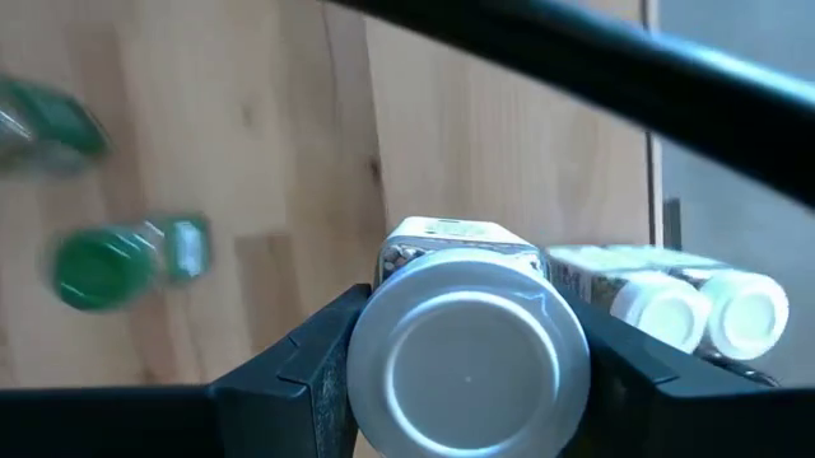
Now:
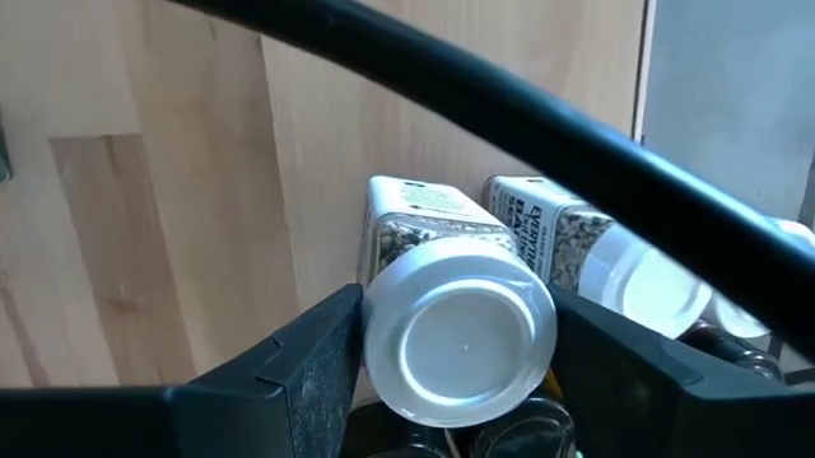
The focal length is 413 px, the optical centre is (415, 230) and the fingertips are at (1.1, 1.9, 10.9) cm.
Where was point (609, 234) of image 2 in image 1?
[626, 287]
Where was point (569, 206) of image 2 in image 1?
[599, 271]
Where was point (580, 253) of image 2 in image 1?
[608, 302]
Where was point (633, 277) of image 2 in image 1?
[645, 314]
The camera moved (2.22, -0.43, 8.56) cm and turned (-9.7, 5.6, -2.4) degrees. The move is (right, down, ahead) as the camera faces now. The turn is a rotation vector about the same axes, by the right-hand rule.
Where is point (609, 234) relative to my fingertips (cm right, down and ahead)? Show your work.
Same point in image 1: (626, 287)
Lens distortion: small
Corrected for the turn = (626, 287) rotated by (9.7, -5.6, 2.4) degrees = (575, 223)
Shift in x = 575 - 609 = -34 px
Pixels from centre = 575 - 415 = 160 px
Depth = (focal length · move right - pixels from centre · move ahead) / shift = (413 · 2.22 - 160 · 8.56) / (-34) = (916.86 - 1369.6) / (-34) = -452.74 / (-34) = 13.3 cm
Right of the camera = (x - centre x) · depth / focal length = (609 - 415) · 13.3 / 413 = 6.2 cm
Down from the camera = (y - centre y) · depth / focal length = (234 - 230) · 13.3 / 413 = 0.1 cm
From the fingertips = (right, down, depth) - fingertips = (6.2, 0.1, 13.3) - (1.1, 1.9, 10.9) = (5.1, -1.8, 2.4) cm
If I closed now, would that point be between the fingertips? no
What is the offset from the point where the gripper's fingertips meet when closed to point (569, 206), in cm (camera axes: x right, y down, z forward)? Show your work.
Same point in image 1: (599, 271)
Lens distortion: small
Corrected for the turn = (599, 271) rotated by (9.7, -5.6, 2.4) degrees = (552, 207)
Shift in x = 552 - 569 = -17 px
Pixels from centre = 552 - 415 = 137 px
Depth = (focal length · move right - pixels from centre · move ahead) / shift = (413 · 2.22 - 137 · 8.56) / (-17) = (916.86 - 1172.72) / (-17) = -255.86 / (-17) = 15.1 cm
Right of the camera = (x - centre x) · depth / focal length = (569 - 415) · 15.1 / 413 = 5.6 cm
Down from the camera = (y - centre y) · depth / focal length = (206 - 230) · 15.1 / 413 = -0.9 cm
From the fingertips = (right, down, depth) - fingertips = (5.6, -0.9, 15.1) - (1.1, 1.9, 10.9) = (4.5, -2.8, 4.2) cm
If I closed now, would that point be between the fingertips? no
